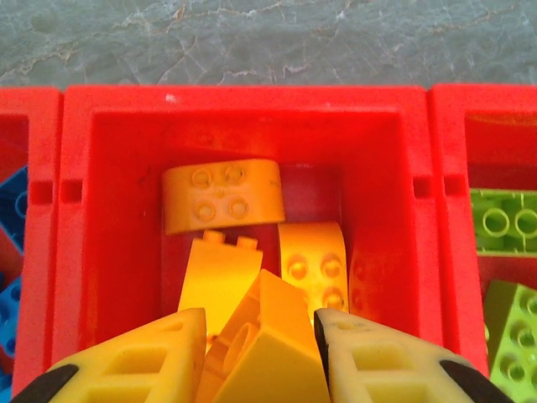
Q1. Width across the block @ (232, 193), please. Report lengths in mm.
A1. Roughly 31 mm

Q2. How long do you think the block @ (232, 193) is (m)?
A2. Roughly 0.061 m

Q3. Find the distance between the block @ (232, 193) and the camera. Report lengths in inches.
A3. Roughly 6.2 in

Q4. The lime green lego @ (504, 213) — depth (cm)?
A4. Roughly 16.0 cm

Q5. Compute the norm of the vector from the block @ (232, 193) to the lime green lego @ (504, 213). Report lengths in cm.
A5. Roughly 13.4 cm

